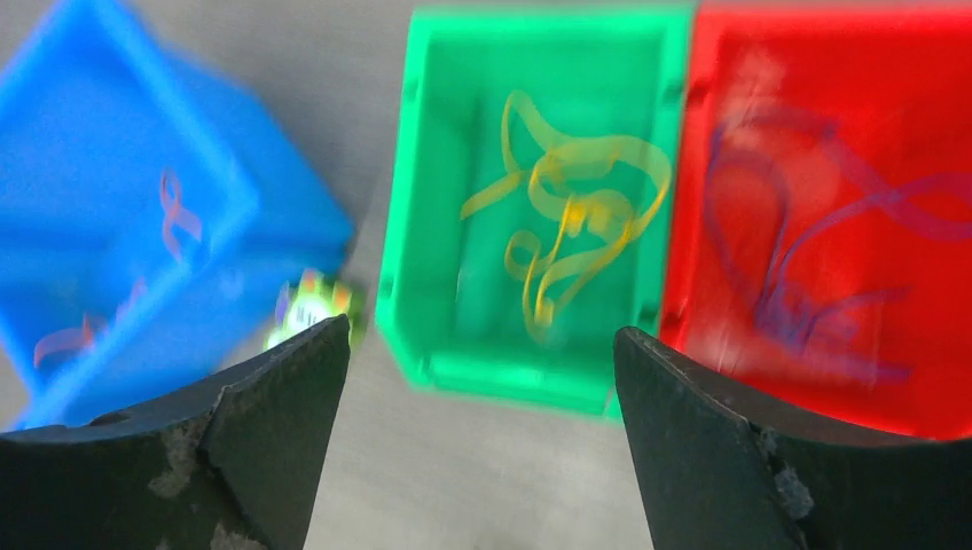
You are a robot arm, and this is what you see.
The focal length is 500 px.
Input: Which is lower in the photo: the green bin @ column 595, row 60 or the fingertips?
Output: The fingertips
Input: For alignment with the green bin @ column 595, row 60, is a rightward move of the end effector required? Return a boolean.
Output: True
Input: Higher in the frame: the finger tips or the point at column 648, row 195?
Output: The point at column 648, row 195
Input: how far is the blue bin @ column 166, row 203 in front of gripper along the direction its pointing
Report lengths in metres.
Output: 0.179m
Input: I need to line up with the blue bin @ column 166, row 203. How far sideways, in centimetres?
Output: Left: 22.6cm
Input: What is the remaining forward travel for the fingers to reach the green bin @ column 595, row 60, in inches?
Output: 5.4in
